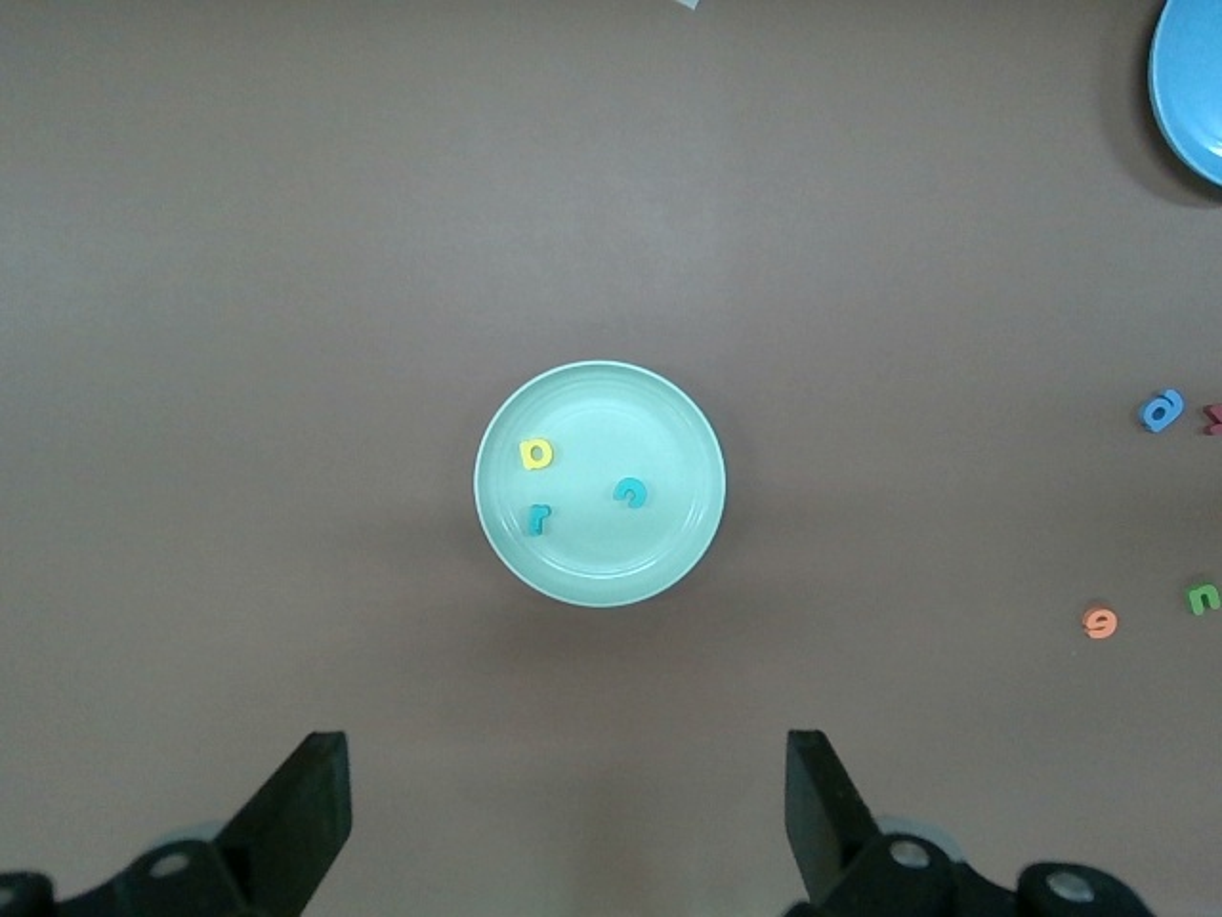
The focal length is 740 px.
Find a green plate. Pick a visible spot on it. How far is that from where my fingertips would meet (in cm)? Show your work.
Where the fingertips would meet: at (570, 746), depth: about 16.4 cm
Green plate: at (600, 469), depth: about 60.1 cm
Forward = object depth - fingertip depth = 60.1 - 16.4 = 43.7 cm
Right of the fingertips: about -0.3 cm
Down from the fingertips: about -6.0 cm
Straight-line distance = sqrt(forward^2 + right^2 + down^2) = sqrt(43.7^2 + (-0.3)^2 + (-6.0)^2) = 44.1 cm
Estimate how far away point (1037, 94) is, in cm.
56.0
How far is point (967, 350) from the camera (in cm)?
59.1
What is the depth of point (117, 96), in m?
0.559
